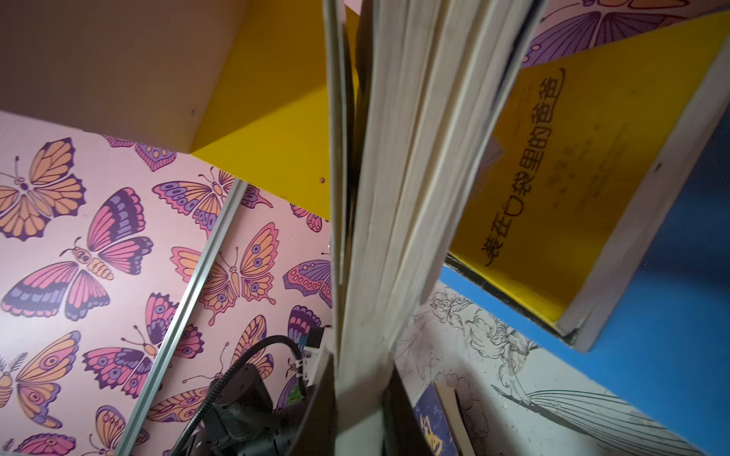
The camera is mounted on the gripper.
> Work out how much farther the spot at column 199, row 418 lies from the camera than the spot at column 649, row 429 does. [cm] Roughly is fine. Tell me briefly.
About 11 cm further away.
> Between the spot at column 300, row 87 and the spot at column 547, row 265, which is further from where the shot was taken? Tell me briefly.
The spot at column 300, row 87, I'd say.
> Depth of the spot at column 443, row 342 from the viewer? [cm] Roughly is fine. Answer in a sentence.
That's 40 cm.
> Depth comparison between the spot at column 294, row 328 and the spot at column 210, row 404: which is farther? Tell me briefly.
The spot at column 294, row 328, I'd say.
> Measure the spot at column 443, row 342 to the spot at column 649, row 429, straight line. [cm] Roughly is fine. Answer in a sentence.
That's roughly 22 cm.
